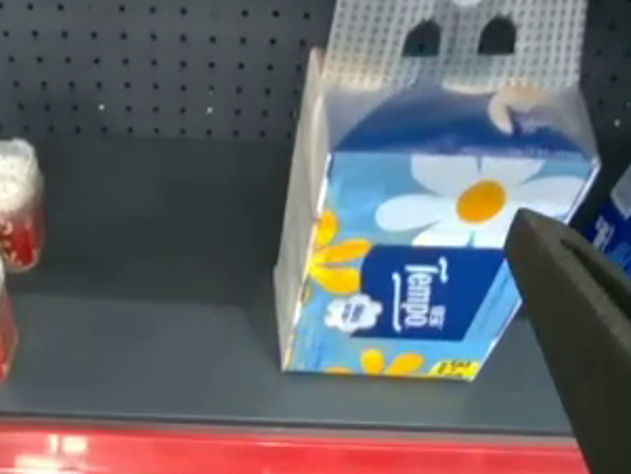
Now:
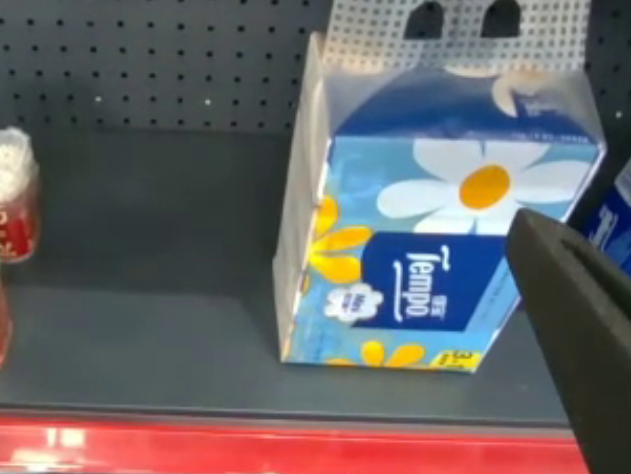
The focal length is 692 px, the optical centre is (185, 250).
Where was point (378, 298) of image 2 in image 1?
[377, 309]
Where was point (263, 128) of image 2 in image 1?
[264, 138]
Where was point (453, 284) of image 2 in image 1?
[451, 295]
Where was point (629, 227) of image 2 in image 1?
[625, 239]
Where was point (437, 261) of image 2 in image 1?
[435, 272]
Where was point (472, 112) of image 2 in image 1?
[469, 129]
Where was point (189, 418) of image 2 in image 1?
[191, 426]
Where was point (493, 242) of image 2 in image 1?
[490, 254]
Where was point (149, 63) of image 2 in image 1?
[152, 74]
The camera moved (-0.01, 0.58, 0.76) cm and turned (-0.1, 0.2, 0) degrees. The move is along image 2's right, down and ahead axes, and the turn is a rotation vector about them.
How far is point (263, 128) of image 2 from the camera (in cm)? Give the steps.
Match in image 1: (264, 138)
Lens distortion: small
Without the rotation = (264, 138) rotated by (0.1, -0.2, 0) degrees = (262, 137)
Parallax in y = 137 − 128 = 9 px, too small to triangulate
Estimated depth ≈ 63.8 cm
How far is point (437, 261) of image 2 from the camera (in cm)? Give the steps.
Match in image 1: (435, 272)
Lens distortion: small
Without the rotation = (435, 272) rotated by (0.1, -0.2, 0) degrees = (432, 271)
Parallax in y = 271 − 261 = 10 px
Pixels from centre = 271 − 250 = 21 px
Depth = (focal length × move down − pixels from centre × move ahead) / parallax = (692 × 0.58 − 21 × 0.76) / 10 = (401.36 − 15.96) / 10 = 385.4 / 10 = 38.5 cm
